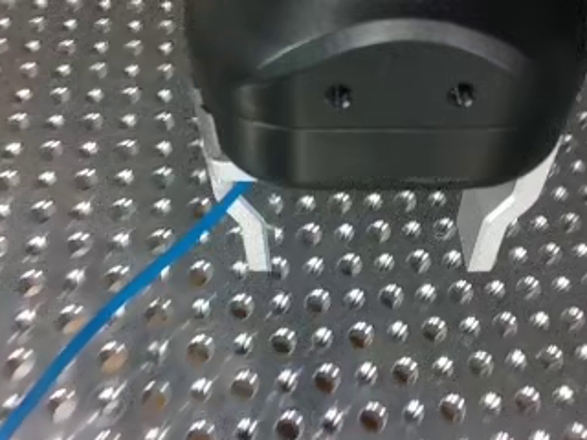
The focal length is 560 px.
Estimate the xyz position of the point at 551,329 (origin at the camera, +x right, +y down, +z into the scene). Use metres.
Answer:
(0.098, 0.042, 0.207)

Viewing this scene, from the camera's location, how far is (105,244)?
208mm

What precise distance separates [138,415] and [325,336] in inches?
2.62

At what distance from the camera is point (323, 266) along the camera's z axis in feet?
0.69

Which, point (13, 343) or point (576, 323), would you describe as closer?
point (13, 343)

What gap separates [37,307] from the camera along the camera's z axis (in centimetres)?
19.4

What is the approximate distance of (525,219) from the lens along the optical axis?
233mm

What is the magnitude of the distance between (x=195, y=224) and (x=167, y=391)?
6.3cm

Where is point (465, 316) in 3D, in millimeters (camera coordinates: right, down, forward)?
(65, 36, 207)

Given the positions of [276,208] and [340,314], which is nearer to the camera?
[340,314]

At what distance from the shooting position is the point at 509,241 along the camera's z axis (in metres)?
0.23

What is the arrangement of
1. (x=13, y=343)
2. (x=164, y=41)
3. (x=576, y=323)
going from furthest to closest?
1. (x=164, y=41)
2. (x=576, y=323)
3. (x=13, y=343)

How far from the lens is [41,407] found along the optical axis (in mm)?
177

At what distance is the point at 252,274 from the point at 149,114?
86 millimetres

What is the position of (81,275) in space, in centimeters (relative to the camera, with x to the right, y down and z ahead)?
(-7.4, 2.0, 20.1)

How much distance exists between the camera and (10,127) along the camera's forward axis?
0.23 m

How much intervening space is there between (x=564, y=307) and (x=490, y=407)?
5.4cm

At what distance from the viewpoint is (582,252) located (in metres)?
0.23

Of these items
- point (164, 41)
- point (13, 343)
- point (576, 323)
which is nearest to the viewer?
point (13, 343)

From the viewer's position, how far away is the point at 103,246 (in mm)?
207

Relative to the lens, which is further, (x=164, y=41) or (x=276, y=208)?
(x=164, y=41)

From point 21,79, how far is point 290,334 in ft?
0.52

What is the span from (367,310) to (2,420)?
0.403ft
